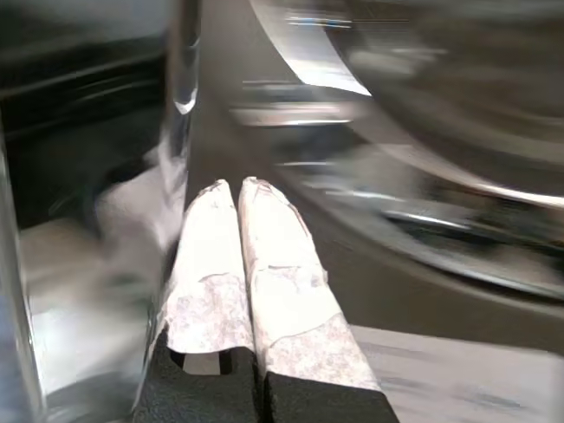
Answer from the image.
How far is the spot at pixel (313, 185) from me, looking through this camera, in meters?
0.413 meters
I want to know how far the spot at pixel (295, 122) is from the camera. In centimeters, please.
40.3 centimeters
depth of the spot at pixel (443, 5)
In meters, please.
0.361 meters
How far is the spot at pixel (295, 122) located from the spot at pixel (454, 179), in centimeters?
11.0 centimeters
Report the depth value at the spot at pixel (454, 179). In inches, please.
14.9 inches
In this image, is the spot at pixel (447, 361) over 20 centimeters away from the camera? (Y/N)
Y
